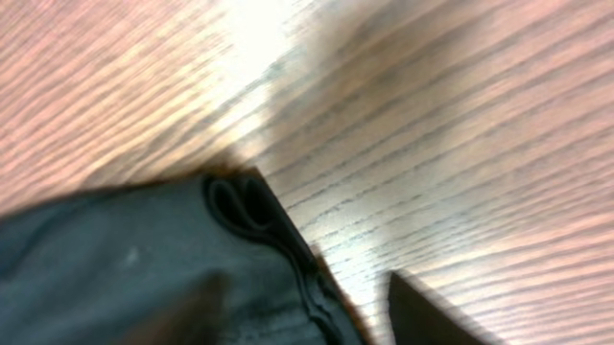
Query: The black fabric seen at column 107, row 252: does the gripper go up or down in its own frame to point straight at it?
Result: Down.
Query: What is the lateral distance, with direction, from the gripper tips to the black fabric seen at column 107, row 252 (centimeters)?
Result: 10.8 centimeters left.
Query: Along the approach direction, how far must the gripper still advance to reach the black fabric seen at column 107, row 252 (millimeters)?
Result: About 62 millimeters.
